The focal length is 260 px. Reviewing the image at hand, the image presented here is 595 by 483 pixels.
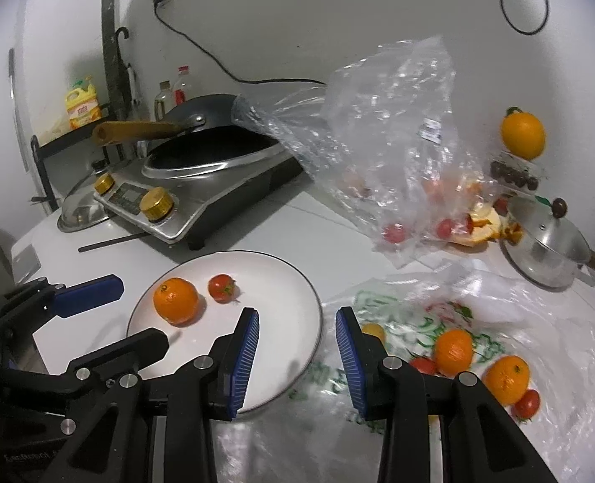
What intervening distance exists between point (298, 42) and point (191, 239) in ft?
1.75

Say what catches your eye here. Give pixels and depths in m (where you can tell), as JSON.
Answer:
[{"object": "flat printed plastic bag", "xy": [405, 328], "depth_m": 0.214}, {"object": "white plate", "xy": [284, 307], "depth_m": 0.236}, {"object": "crumpled clear bag", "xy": [385, 148]}, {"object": "orange", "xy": [523, 134]}, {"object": "wok", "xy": [213, 157], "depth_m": 0.357}, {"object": "small yellow fruit", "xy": [374, 330]}]

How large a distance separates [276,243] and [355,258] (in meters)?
0.10

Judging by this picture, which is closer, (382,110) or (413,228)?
(382,110)

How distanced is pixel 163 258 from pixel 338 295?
239 mm

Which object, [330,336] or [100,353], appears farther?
[330,336]

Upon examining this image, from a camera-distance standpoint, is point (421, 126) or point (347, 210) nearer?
point (421, 126)

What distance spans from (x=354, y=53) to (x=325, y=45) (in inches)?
2.88

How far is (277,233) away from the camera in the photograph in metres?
0.36

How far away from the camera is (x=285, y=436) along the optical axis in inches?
5.77

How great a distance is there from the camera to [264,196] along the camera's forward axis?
1.406ft

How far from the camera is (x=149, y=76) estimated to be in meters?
0.71

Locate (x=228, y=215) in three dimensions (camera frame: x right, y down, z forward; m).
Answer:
(-0.098, -0.037, 0.356)

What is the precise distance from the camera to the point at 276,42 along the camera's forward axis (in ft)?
1.67

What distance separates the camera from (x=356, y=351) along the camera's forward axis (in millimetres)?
85

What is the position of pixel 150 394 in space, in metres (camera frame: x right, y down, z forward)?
(-0.046, 0.048, 0.061)

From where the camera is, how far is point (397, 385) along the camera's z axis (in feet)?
0.21

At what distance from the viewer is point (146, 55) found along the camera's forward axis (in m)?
0.66
